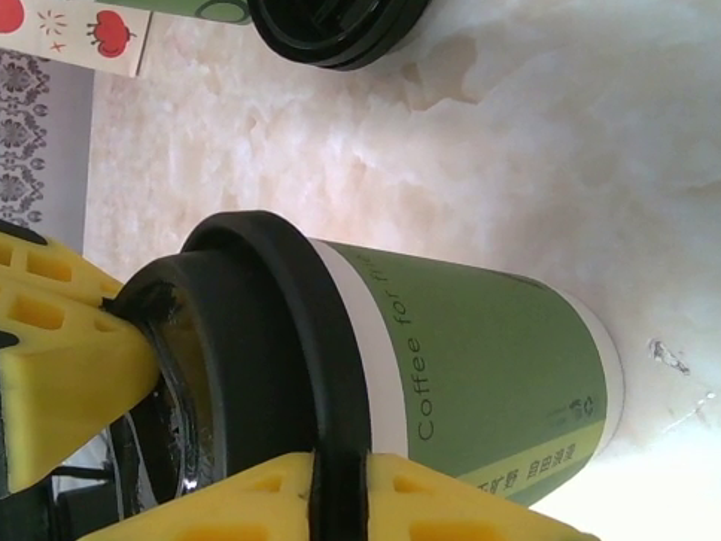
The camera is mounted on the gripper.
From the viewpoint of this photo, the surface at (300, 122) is 0.30 m away.
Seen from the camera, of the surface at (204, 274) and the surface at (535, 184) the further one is the surface at (535, 184).
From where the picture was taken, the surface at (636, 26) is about 0.17 m away.
